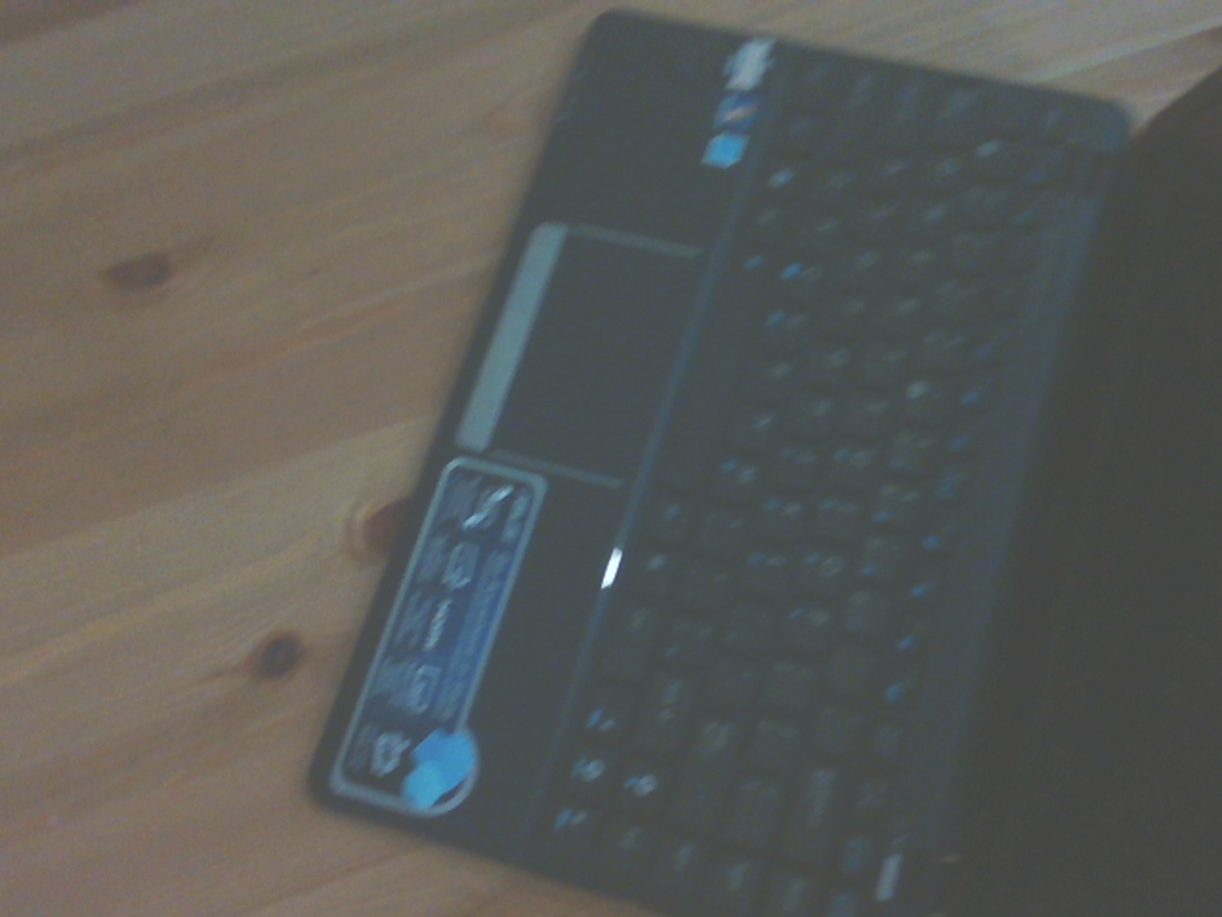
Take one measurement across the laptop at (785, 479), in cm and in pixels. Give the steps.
Actual size ≈ 20.0 cm
Edge pixels: (456, 387), (1031, 549)
Size in pixels = √((1031 - 456)² + (549 - 387)²) = 597 px
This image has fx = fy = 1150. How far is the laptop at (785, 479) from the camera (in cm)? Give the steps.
Distance from the camera = focal length · actual size / size in pixels = 1150 · 20.0 / 597 = 38.5 cm
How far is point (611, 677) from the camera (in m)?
0.370
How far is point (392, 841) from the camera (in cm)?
37.1
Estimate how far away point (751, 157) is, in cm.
41.8
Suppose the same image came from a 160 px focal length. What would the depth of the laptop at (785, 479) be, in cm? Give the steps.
Distance from the camera = focal length · actual size / size in pixels = 160 · 20.0 / 597 = 5.4 cm
